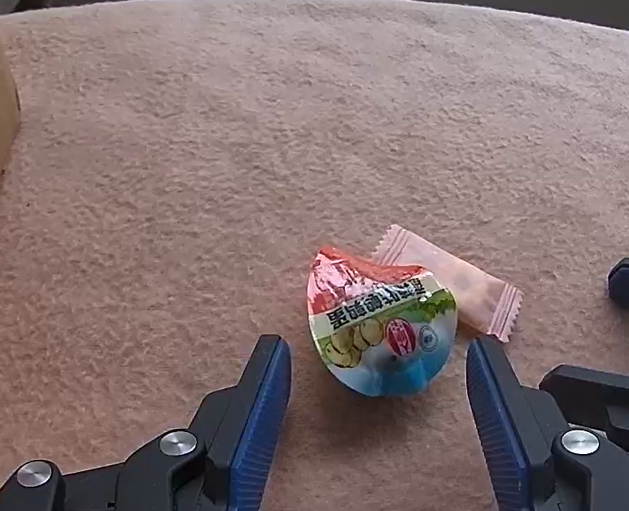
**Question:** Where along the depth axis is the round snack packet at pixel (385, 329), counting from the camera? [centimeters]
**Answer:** 12.4 cm or so.

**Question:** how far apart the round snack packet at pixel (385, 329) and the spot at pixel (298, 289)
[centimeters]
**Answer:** About 3.5 cm.

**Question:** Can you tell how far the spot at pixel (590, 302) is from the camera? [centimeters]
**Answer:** Looks like 15.0 cm.

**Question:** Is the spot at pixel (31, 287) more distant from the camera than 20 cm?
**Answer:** No

